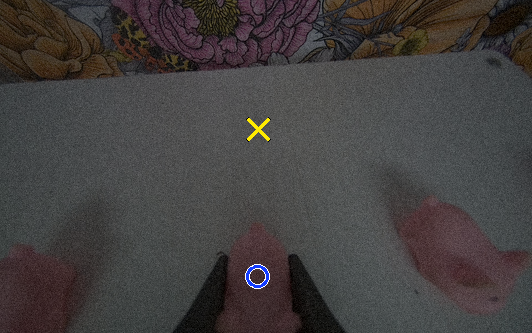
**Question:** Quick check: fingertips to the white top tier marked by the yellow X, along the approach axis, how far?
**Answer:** Estimated 74 mm.

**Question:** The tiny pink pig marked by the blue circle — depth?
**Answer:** Around 77 mm.

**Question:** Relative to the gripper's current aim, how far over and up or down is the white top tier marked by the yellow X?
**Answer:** 1 mm right and 44 mm up, then it's aligned.

